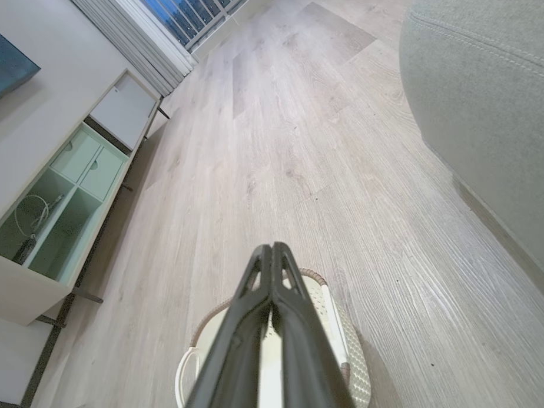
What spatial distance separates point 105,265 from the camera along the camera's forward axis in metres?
1.587

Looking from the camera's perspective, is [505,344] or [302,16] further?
[302,16]

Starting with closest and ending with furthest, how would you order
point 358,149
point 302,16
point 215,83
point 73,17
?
point 358,149, point 302,16, point 215,83, point 73,17

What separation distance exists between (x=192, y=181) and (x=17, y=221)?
87.6 cm

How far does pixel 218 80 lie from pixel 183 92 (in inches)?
32.42

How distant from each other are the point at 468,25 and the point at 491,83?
80 mm

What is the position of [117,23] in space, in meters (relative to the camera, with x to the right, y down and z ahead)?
(-1.714, -2.001, 3.224)

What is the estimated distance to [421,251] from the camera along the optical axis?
564 millimetres

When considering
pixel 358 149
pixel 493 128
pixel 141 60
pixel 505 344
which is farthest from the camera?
pixel 141 60

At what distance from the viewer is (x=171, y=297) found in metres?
1.001

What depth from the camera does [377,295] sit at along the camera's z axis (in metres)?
0.566

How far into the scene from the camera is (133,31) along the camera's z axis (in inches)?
129.81

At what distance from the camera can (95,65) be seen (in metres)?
2.832

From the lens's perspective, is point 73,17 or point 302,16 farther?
point 73,17

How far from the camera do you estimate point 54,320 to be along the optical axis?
4.779 ft

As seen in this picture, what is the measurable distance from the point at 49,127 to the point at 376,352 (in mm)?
2360

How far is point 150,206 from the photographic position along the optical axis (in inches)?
66.01

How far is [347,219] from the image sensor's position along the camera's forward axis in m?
0.725

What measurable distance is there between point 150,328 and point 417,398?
2.746ft

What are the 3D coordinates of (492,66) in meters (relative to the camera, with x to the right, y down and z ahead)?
(0.198, -0.124, 0.261)

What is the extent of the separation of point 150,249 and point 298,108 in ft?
3.000

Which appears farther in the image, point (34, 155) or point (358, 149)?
point (34, 155)

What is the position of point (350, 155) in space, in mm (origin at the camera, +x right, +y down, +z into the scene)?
(230, -141, 863)
